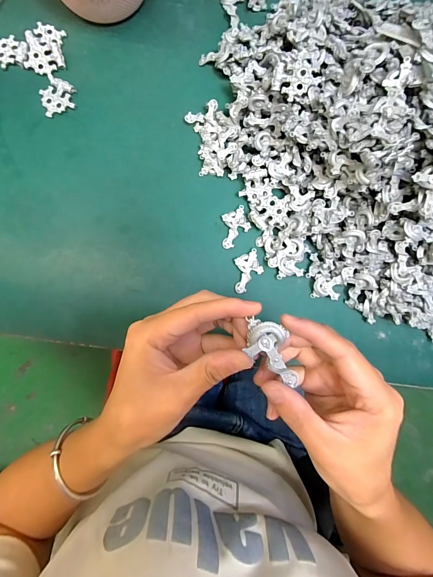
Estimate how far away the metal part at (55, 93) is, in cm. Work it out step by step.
Endpoints: (51, 74), (51, 117)
Real size ≈ 5.1 cm
Size in the image = 117 - 74 = 43 px
Focal length ≈ 300 px
Depth = focal length × real size / size in the image = 300 × 5.1 / 43 = 35.6 cm
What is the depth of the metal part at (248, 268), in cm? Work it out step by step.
Endpoints: (256, 248), (238, 294)
Real size ≈ 5.5 cm
Size in the image = √((256 - 238)² + (294 - 248)²) = 49 px
Depth = focal length × real size / size in the image = 300 × 5.5 / 49 = 33.7 cm
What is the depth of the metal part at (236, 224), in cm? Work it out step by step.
Endpoints: (242, 205), (225, 249)
Real size ≈ 5.4 cm
Size in the image = √((242 - 225)² + (249 - 205)²) = 47 px
Depth = focal length × real size / size in the image = 300 × 5.4 / 47 = 34.5 cm
